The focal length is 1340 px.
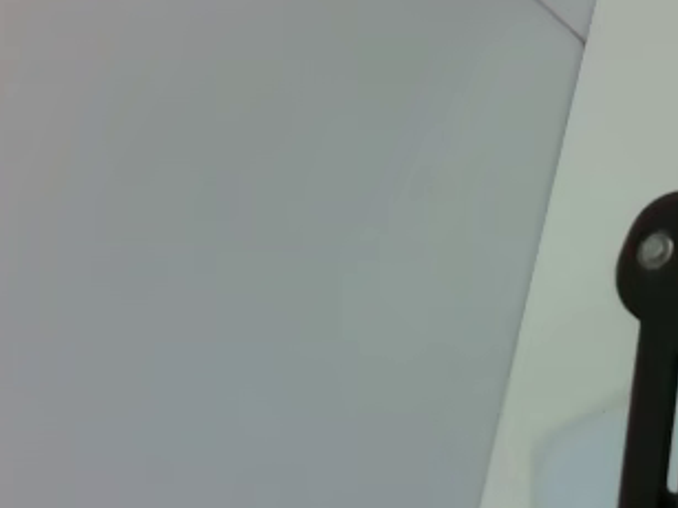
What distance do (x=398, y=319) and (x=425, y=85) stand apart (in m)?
0.12

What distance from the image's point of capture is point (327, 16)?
1.811 feet

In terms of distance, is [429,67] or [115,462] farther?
[429,67]

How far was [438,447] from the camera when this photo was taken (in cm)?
50.8

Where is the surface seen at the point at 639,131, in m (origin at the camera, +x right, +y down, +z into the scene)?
(0.127, -0.052, 0.573)

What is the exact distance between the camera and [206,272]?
18.27 inches

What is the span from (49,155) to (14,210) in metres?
0.03

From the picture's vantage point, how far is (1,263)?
0.41 m

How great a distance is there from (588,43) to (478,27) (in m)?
0.08

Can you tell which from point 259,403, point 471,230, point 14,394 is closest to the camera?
point 14,394

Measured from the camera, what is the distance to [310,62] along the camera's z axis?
535 millimetres

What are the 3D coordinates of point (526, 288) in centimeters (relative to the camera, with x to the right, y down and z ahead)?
(8.1, 1.5, 57.8)

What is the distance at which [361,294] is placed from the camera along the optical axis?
50.9 cm

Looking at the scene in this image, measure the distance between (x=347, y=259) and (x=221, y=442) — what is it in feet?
0.33

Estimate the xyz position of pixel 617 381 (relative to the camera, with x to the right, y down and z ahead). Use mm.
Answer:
(100, 46, 482)

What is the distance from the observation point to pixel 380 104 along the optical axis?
21.82 inches

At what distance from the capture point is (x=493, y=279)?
22.20 inches

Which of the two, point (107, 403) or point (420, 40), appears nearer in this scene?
point (107, 403)

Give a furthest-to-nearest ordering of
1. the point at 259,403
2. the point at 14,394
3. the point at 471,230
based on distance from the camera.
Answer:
1. the point at 471,230
2. the point at 259,403
3. the point at 14,394

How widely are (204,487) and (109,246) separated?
8.5cm

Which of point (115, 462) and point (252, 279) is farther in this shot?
point (252, 279)

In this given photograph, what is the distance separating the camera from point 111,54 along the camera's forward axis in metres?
0.47

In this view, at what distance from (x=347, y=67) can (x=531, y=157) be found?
0.11 meters
